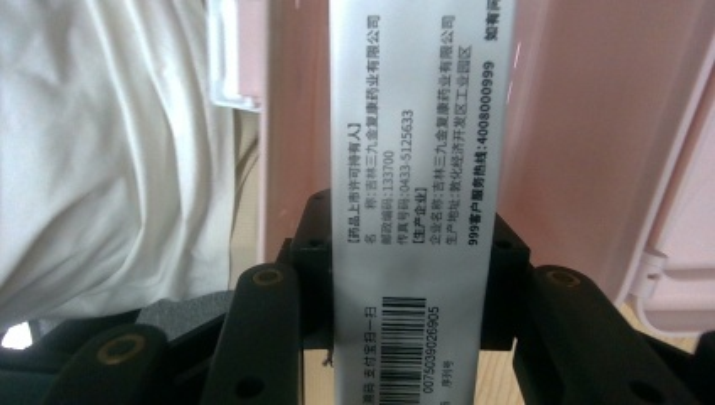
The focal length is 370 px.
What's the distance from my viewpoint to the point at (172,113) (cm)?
Close to 27.2 centimetres.
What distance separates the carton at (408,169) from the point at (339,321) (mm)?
~35 millimetres
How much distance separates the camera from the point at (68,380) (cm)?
About 5.0 centimetres.
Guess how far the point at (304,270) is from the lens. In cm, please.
7.9 centimetres.
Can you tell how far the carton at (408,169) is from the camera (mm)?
66 millimetres, roughly.
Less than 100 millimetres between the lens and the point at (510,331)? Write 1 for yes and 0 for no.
1
